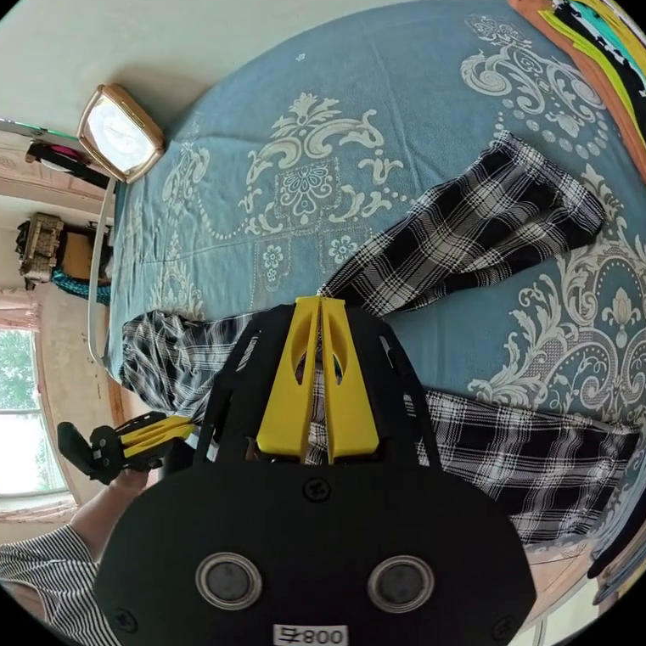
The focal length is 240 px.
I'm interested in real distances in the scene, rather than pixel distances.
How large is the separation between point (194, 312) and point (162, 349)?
0.175 meters

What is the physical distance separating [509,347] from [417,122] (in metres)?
0.356

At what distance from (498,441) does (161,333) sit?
783 millimetres

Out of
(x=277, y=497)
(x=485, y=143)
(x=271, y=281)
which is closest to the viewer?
(x=277, y=497)

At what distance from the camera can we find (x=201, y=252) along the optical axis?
52.9cm

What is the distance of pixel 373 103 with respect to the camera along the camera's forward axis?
30.5 centimetres

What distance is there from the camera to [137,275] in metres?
0.754

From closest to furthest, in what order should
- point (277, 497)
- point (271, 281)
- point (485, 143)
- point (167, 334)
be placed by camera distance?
point (277, 497) < point (485, 143) < point (271, 281) < point (167, 334)

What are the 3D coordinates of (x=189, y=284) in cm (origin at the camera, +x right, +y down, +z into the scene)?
(-34.6, -9.6, 55.5)

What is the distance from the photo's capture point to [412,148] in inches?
11.30

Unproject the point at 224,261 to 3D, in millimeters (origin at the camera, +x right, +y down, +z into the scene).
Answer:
(-217, -135, 485)

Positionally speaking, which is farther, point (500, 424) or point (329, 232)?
point (329, 232)

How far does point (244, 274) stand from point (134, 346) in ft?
1.891

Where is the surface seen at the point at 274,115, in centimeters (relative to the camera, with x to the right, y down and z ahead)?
(-10.8, -46.8, 40.7)

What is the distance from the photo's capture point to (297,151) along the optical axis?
15.10 inches

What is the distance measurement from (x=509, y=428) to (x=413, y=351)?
0.555 feet

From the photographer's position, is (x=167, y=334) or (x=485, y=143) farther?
(x=167, y=334)

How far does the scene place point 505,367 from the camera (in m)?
0.243

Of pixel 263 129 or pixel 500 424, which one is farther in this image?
pixel 263 129

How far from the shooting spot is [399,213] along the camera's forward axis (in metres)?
0.305

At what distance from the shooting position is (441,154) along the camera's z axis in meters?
0.266

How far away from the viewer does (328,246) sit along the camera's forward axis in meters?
0.362

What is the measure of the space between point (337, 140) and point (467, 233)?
276 millimetres
